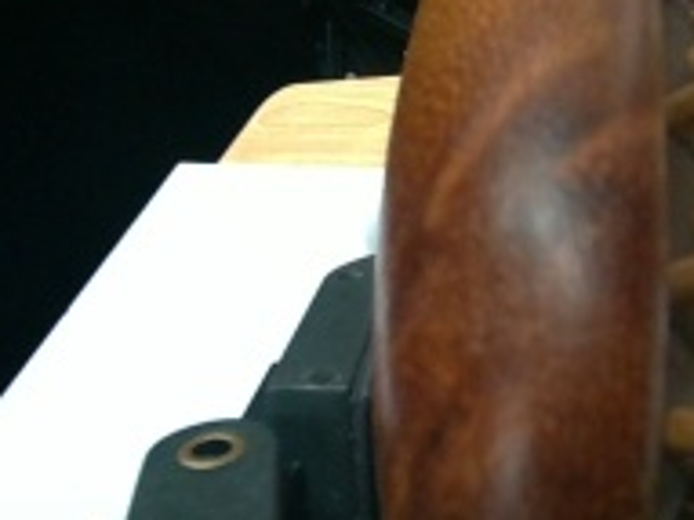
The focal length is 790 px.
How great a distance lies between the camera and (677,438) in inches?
2.40

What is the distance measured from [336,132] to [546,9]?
452mm

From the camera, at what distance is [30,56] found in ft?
3.80

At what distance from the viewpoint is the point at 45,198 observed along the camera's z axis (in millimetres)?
1199

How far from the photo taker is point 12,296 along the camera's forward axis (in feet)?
3.90

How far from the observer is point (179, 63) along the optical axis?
129.7 cm

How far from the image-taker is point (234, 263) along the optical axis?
453 mm

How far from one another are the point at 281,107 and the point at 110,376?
22.3 centimetres

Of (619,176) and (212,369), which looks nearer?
(619,176)

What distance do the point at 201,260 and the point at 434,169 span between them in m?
0.42

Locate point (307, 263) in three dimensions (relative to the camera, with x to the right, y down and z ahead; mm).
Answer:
(-18, 2, 416)

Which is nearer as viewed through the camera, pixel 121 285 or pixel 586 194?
pixel 586 194

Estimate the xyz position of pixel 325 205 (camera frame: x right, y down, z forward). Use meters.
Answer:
(-0.010, -0.030, 0.440)

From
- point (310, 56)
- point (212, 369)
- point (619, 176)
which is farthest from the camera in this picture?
point (310, 56)

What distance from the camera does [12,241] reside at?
1180 mm

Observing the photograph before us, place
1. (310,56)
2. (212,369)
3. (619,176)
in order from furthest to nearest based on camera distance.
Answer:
(310,56)
(212,369)
(619,176)

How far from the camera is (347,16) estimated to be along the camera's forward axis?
1376mm

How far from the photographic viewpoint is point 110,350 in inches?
18.34

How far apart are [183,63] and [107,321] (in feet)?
2.92

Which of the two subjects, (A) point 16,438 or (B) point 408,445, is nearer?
(B) point 408,445

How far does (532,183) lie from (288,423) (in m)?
0.04

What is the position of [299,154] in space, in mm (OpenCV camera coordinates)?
(-27, -66, 508)
